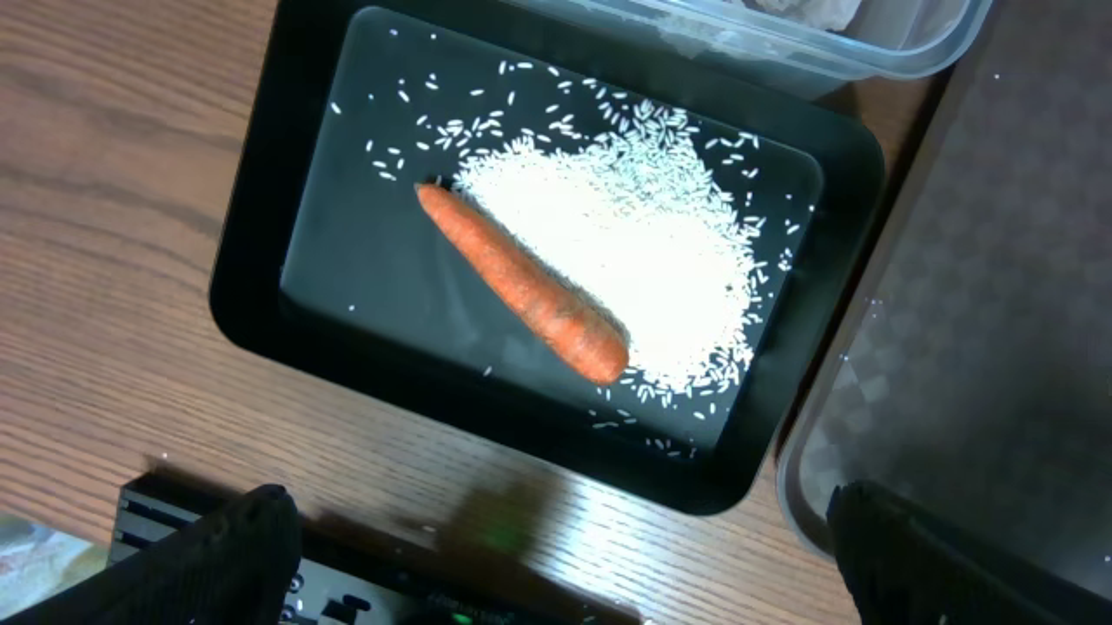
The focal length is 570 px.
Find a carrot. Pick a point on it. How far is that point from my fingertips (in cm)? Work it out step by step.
Where the fingertips would meet: at (554, 513), depth ≈ 9.5 cm
Carrot: at (577, 332), depth ≈ 26.7 cm
Ahead = object depth - fingertip depth = 26.7 - 9.5 = 17.2 cm
Right of the fingertips ≈ 0.9 cm
Down from the fingertips ≈ -2.5 cm
Straight-line distance = √(ahead² + right² + down²) = √(17.2² + 0.9² + (-2.5)²) = 17.4 cm
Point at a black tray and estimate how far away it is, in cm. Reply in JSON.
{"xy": [334, 285], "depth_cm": 30.1}
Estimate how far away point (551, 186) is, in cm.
28.1
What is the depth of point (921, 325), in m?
0.272
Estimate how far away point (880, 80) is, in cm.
26.1
